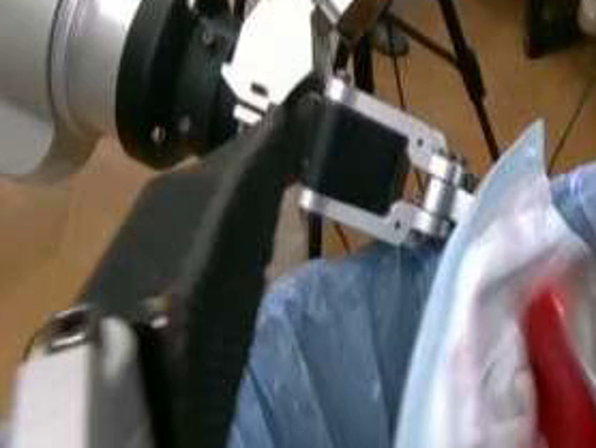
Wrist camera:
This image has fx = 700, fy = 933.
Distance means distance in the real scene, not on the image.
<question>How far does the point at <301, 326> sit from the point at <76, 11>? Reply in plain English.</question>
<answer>The segment joining the point at <76, 11> and the point at <301, 326> has a length of 5.3 inches.</answer>
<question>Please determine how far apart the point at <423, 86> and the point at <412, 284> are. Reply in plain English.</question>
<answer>The estimated distance from the point at <412, 284> to the point at <423, 86> is 73.6 inches.</answer>
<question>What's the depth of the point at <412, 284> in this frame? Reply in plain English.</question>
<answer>From the lens, the point at <412, 284> is about 10.8 inches away.</answer>
